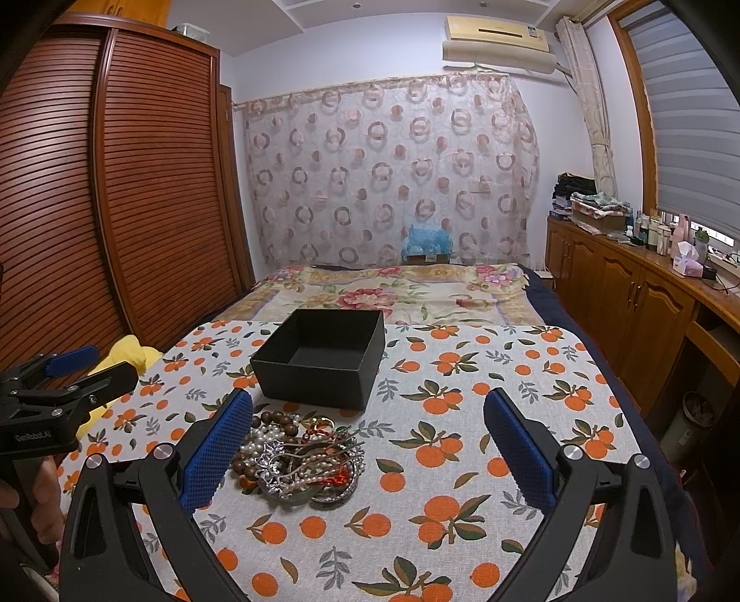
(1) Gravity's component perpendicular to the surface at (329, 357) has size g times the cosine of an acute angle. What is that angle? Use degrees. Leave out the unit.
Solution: 1
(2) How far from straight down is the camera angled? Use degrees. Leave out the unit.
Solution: 65
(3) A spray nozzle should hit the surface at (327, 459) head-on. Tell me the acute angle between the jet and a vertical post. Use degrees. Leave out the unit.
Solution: 2
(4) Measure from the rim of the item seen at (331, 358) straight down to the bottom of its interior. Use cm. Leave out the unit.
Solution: 5.5
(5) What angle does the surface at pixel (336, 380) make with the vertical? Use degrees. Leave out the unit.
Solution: 0
